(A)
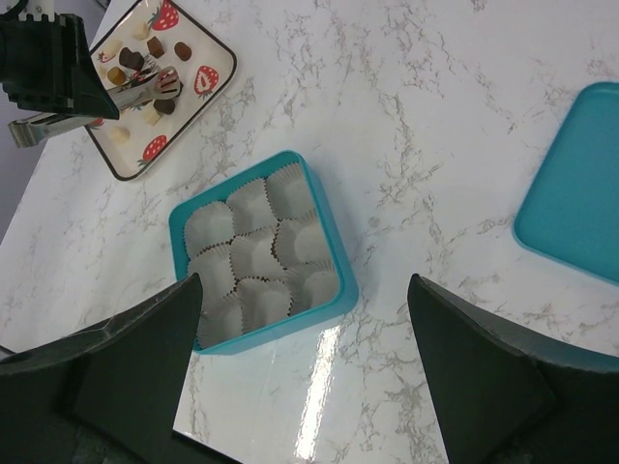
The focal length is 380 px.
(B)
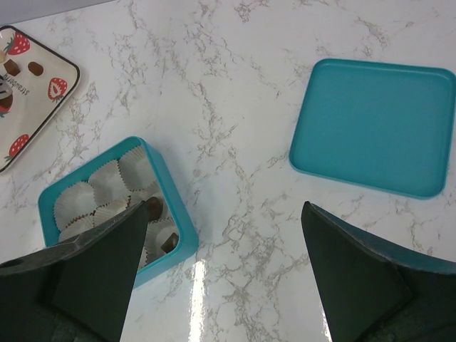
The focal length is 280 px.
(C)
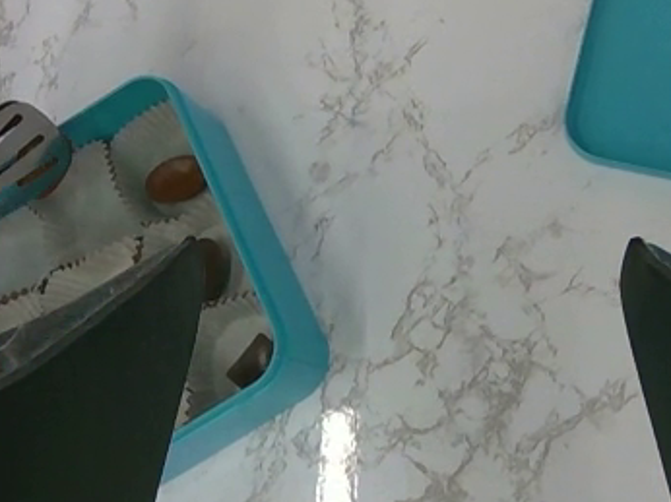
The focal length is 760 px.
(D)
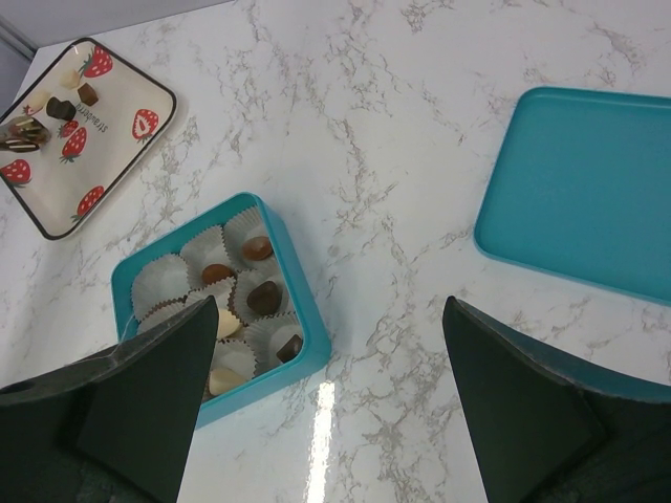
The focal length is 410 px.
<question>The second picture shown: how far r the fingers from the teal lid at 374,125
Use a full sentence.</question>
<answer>The distance from the fingertips to the teal lid at 374,125 is 31.5 cm.</answer>
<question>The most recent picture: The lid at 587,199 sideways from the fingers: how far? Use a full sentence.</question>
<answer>The off-center distance of the lid at 587,199 from the gripper centerline is 22.7 cm to the right.</answer>
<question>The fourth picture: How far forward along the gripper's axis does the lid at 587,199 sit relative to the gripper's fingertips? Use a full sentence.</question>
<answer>Depth-wise, along the approach, the lid at 587,199 lies in front of the fingers by 18.5 cm.</answer>
